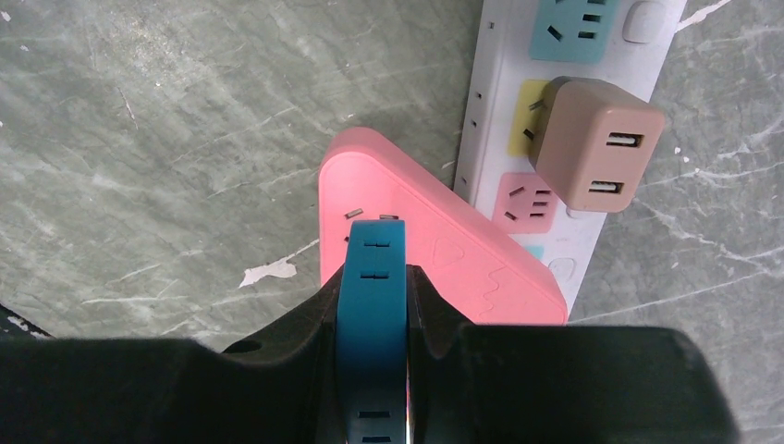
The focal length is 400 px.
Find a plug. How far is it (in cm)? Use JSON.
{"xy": [600, 127], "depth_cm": 13.2}
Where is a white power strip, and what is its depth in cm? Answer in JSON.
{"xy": [630, 64], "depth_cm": 17.1}
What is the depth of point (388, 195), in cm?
15.8
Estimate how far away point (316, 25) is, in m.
0.171
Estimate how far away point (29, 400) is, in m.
0.030
